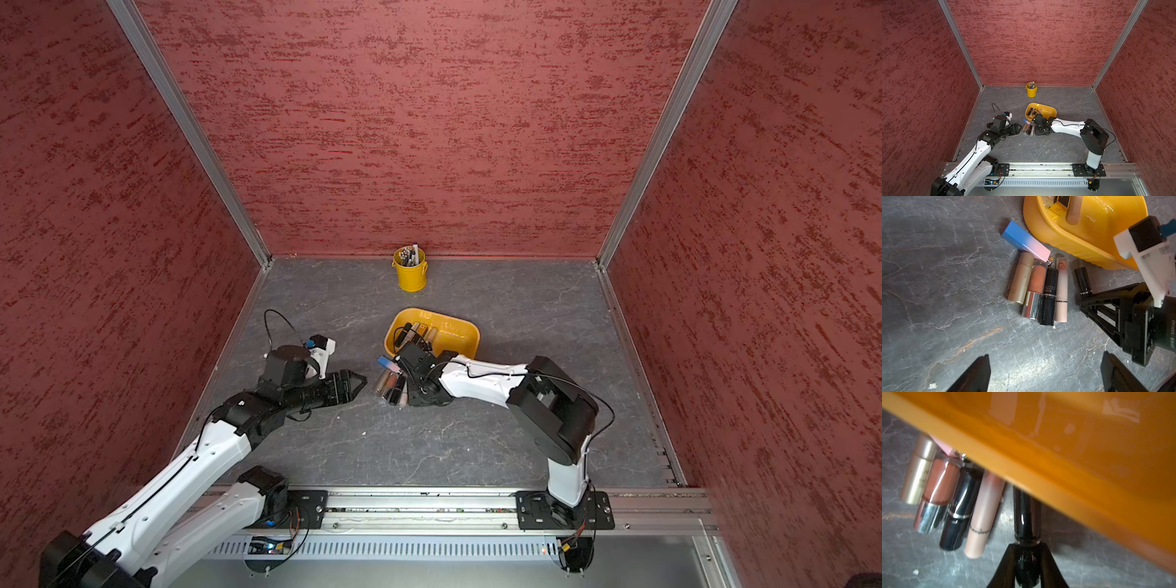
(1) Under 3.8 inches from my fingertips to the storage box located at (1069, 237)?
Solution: No.
